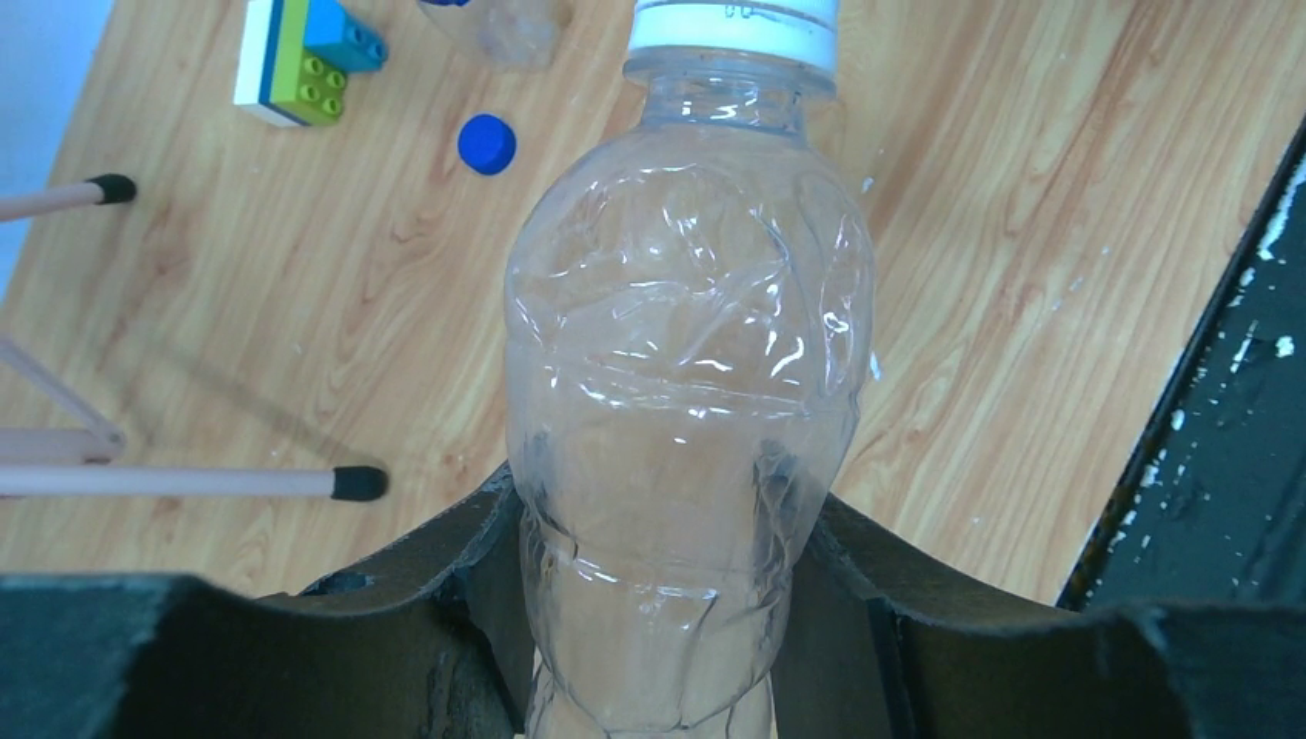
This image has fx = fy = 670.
Which way does the blue cap seen at (487, 139) slide in the picture if it's pulled toward the bottle seen at (692, 273), right or left?
right
Scanning this photo from top to bottom, which do you reach first, the blue cap seen at (487, 139) or the bottle seen at (692, 273)?
the blue cap
In a nearest-first ordering of the bottle seen at (692, 273) and the blue cap seen at (487, 139) by distance from the camera, would placing the blue cap seen at (487, 139) first be correct or wrong?
wrong
To approach the bottle seen at (692, 273) from the side away from the blue cap seen at (487, 139), do I come in from the right or left, in the camera view?
right
